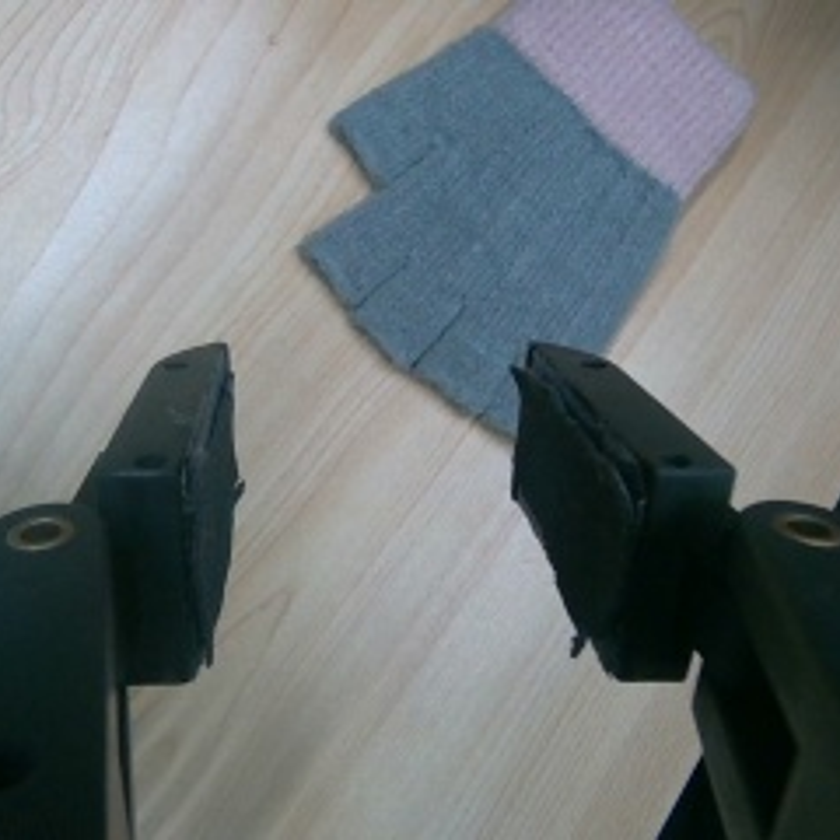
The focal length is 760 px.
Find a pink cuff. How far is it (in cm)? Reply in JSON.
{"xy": [617, 50], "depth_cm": 26.4}
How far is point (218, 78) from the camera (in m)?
0.237
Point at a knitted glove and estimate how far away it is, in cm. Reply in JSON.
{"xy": [540, 145], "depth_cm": 24.8}
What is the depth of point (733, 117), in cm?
26.7
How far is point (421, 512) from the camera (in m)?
0.220
